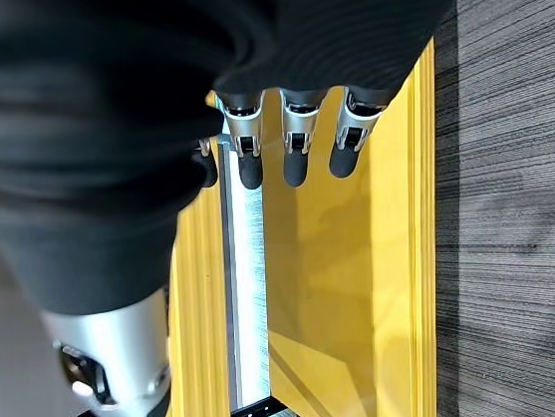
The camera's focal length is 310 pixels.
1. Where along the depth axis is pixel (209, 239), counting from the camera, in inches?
8.1 in
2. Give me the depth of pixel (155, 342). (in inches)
2.9 in
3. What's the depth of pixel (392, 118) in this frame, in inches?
14.4 in
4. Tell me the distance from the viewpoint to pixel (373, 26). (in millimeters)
68 mm
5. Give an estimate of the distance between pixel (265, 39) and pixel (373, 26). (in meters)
0.022 m
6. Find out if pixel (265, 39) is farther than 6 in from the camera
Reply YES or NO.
NO
